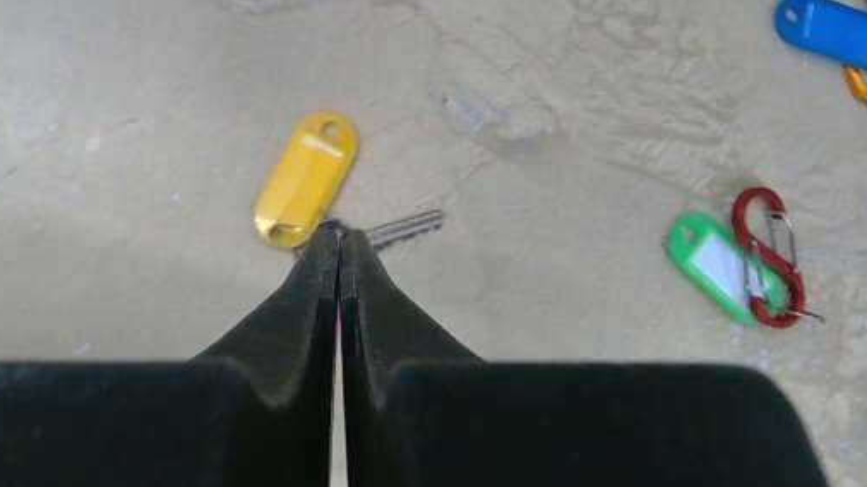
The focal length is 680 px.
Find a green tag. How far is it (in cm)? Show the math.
Position in the image: (703, 249)
Opposite edges: (706, 290), (741, 251)
Size in pixels = √((741 - 706)² + (290 - 251)²) = 52 px
Real size ≈ 2.0 cm
Depth = focal length × real size / size in pixels = 680 × 2.0 / 52 = 26.2 cm
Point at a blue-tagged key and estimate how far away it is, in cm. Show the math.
Position in the image: (821, 26)
Opposite edges: (822, 55), (839, 5)
Size in pixels = √((839 - 822)² + (55 - 5)²) = 53 px
Real size ≈ 2.0 cm
Depth = focal length × real size / size in pixels = 680 × 2.0 / 53 = 25.7 cm
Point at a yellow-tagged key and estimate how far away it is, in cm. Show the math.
Position in the image: (316, 163)
Opposite edges: (272, 244), (340, 114)
Size in pixels = √((340 - 272)² + (244 - 114)²) = 147 px
Real size ≈ 5.0 cm
Depth = focal length × real size / size in pixels = 680 × 5.0 / 147 = 23.1 cm
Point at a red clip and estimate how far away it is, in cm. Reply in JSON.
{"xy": [790, 314], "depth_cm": 23.9}
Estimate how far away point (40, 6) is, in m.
0.223
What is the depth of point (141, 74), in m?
0.226
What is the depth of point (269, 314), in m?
0.096
